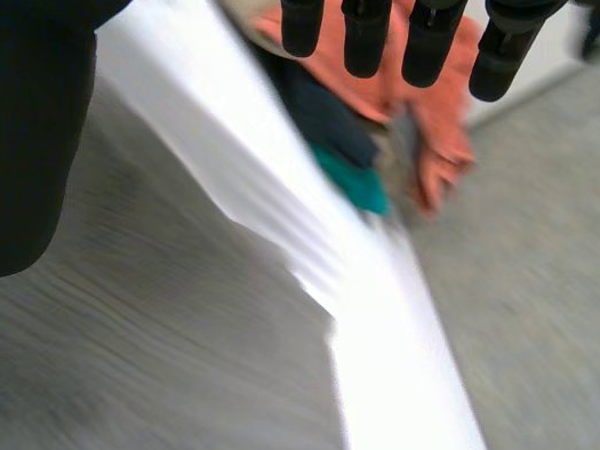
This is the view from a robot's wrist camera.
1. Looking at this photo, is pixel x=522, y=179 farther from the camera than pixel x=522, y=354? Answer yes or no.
yes
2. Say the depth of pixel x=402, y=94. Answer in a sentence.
From where the picture was taken, pixel x=402, y=94 is about 494mm away.
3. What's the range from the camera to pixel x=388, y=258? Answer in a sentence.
Pixel x=388, y=258 is at a depth of 554mm.
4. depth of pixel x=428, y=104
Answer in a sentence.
In camera coordinates, pixel x=428, y=104 has a depth of 511mm.
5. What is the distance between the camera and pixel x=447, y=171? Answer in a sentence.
Along the camera's viewing axis, pixel x=447, y=171 is 590mm out.
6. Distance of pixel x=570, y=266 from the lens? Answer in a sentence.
Pixel x=570, y=266 is at a depth of 649mm.
